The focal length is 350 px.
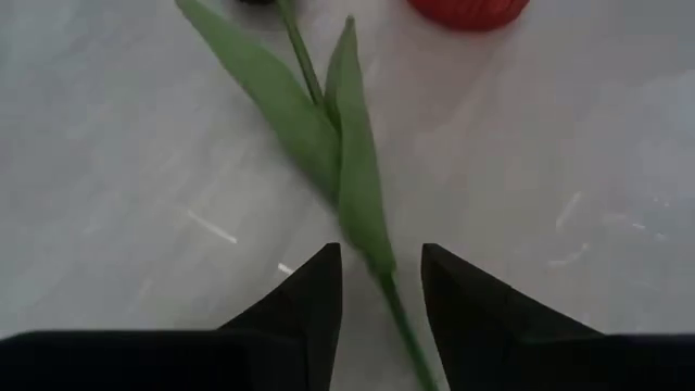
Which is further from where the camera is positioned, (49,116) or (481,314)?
(49,116)

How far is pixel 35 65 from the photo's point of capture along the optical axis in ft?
0.446

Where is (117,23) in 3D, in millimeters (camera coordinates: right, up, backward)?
(-96, 72, -144)

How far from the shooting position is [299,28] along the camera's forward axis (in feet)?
0.486

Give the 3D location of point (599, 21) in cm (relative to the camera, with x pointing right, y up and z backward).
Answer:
(11.3, 8.0, -15.9)

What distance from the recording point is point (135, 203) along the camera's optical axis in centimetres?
12.1

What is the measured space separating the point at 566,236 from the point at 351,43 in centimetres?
11.1

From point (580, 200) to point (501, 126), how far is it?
1.58 inches

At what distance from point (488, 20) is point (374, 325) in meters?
0.131

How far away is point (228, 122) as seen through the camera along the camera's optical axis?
0.436 ft

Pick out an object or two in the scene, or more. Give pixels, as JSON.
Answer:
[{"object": "red vase", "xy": [467, 9]}]

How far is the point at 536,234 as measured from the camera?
126 millimetres

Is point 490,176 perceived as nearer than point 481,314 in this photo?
No

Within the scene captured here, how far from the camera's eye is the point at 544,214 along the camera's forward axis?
0.129 m

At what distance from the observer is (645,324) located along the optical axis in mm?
118

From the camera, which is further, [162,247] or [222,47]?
[222,47]

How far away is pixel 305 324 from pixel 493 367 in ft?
0.115

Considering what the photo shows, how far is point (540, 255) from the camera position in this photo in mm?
124
